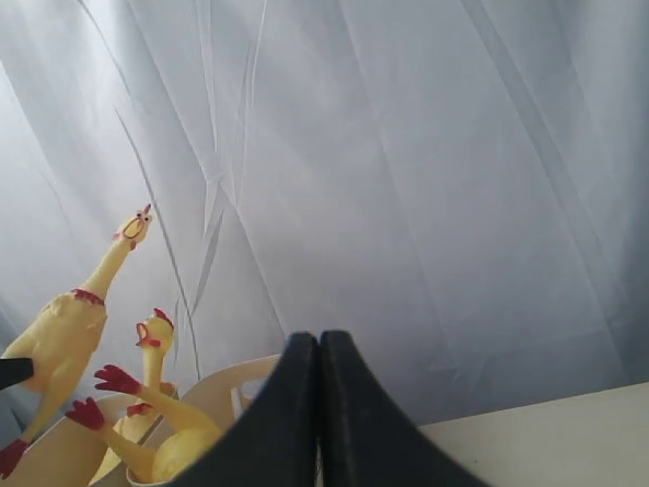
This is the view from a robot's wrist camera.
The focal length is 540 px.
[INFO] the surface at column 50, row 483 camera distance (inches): 27
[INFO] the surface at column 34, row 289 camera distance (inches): 37
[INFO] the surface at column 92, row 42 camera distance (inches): 31
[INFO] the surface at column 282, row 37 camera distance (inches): 29
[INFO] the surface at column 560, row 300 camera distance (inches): 31
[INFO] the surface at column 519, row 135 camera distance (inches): 29
